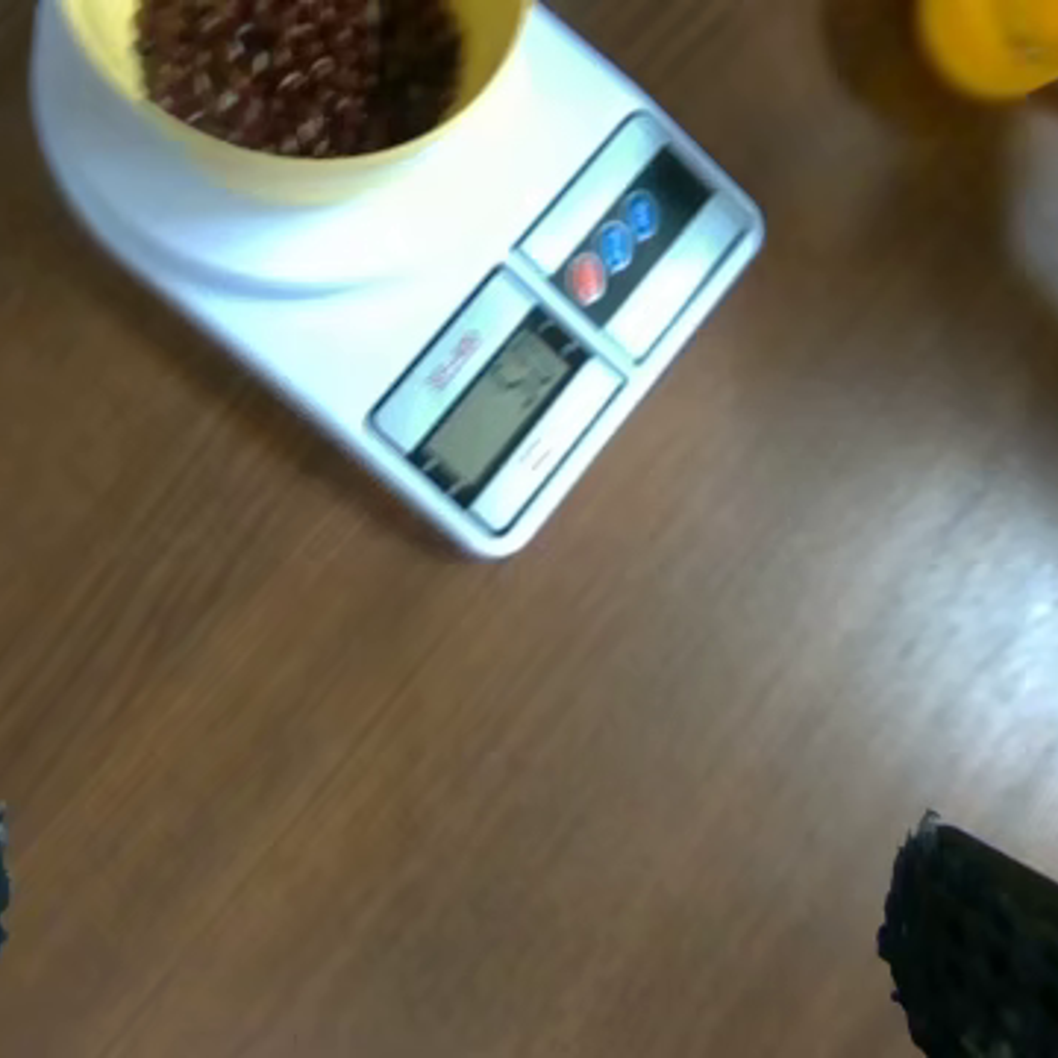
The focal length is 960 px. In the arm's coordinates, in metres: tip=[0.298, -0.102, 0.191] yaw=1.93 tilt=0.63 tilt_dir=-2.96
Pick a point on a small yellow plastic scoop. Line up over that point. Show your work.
Small yellow plastic scoop: at (1006, 45)
Where the gripper would land: (374, 743)
Error right in the image ~ 0.215 m
Error up in the image ~ 0.242 m
Image right, in the arm's axes = (cos(yaw), sin(yaw)) = (cos(1.93), sin(1.93)) = (-0.352, 0.936)
Image up, in the arm's axes = (-sin(yaw), cos(yaw)) = (-0.936, -0.352)
Move = error right * image right + error up * image up = 0.215 * (-0.352, 0.936) + 0.242 * (-0.936, -0.352) = (-0.302, 0.116) m
Target = tip + move = (0.298, -0.102) + (-0.302, 0.116) = (-0.004, 0.014) m
Length of the move = sqrt((-0.302)**2 + 0.116**2) = 0.324 m
Already lined up (within 0.02 m)? 0.324 >= 0.02, so no
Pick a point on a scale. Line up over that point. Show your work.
Scale: at (465, 310)
Where the gripper would land: (374, 743)
Error right in the image ~ 0.024 m
Error up in the image ~ 0.132 m
Image right, in the arm's axes = (cos(yaw), sin(yaw)) = (cos(1.93), sin(1.93)) = (-0.352, 0.936)
Image up, in the arm's axes = (-sin(yaw), cos(yaw)) = (-0.936, -0.352)
Move = error right * image right + error up * image up = 0.024 * (-0.352, 0.936) + 0.132 * (-0.936, -0.352) = (-0.132, -0.024) m
Target = tip + move = (0.298, -0.102) + (-0.132, -0.024) = (0.166, -0.126) m
Length of the move = sqrt((-0.132)**2 + (-0.024)**2) = 0.134 m
Already lined up (within 0.02 m)? 0.134 >= 0.02, so no
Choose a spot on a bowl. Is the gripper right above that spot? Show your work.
Bowl: at (307, 180)
Where the gripper would land: (374, 743)
Error right in the image ~ -0.024 m
Error up in the image ~ 0.145 m
Image right, in the arm's axes = (cos(yaw), sin(yaw)) = (cos(1.93), sin(1.93)) = (-0.352, 0.936)
Image up, in the arm's axes = (-sin(yaw), cos(yaw)) = (-0.936, -0.352)
Move = error right * image right + error up * image up = -0.024 * (-0.352, 0.936) + 0.145 * (-0.936, -0.352) = (-0.127, -0.074) m
Target = tip + move = (0.298, -0.102) + (-0.127, -0.074) = (0.171, -0.176) m
Length of the move = sqrt((-0.127)**2 + (-0.074)**2) = 0.147 m
Lined up (within 0.02 m)? 0.147 >= 0.02, so no
